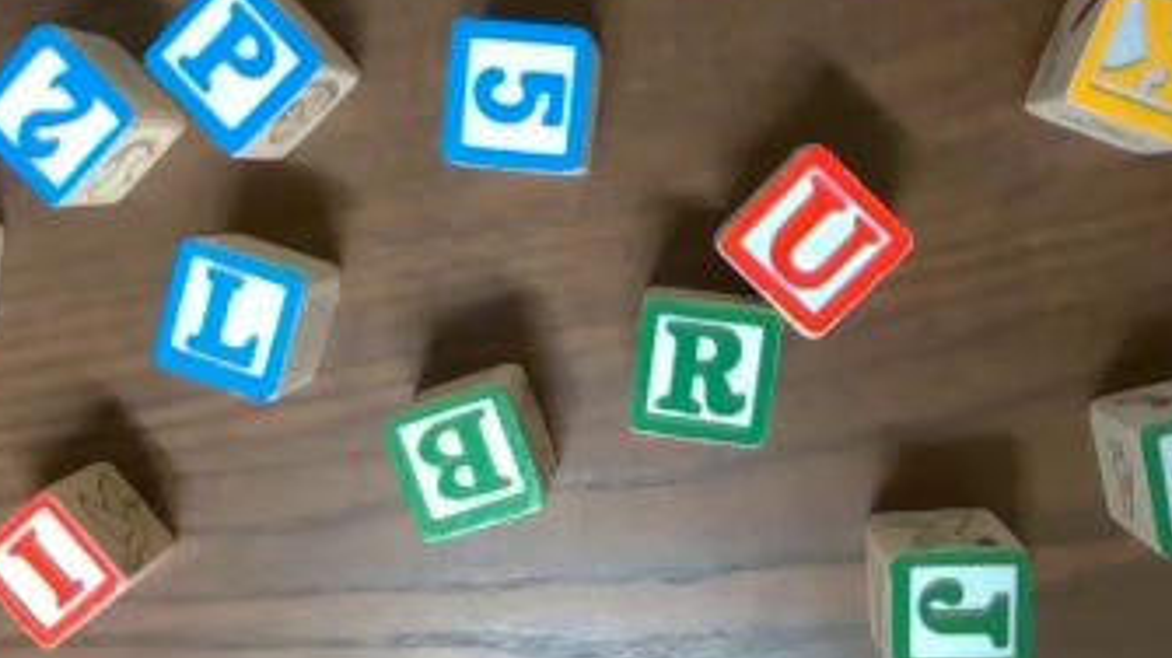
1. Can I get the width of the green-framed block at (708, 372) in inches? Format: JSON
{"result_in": 1}
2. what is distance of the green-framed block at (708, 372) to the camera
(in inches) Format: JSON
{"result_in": 10}
